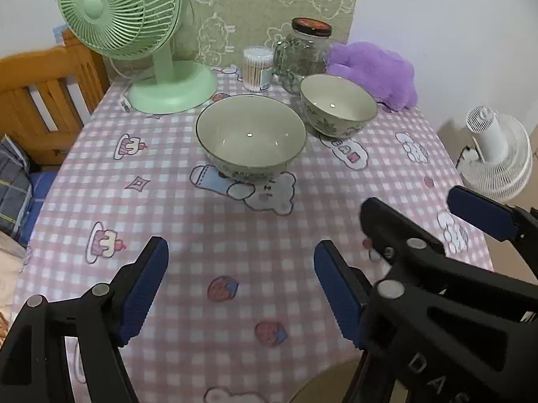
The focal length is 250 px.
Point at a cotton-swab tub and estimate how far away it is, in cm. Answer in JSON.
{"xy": [257, 68], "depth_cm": 39.8}
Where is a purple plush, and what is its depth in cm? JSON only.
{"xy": [378, 76], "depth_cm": 39.6}
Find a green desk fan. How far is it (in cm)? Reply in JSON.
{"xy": [129, 16], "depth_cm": 22.2}
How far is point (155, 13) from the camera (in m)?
0.228
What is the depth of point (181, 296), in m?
0.220
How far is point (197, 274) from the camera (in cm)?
23.5
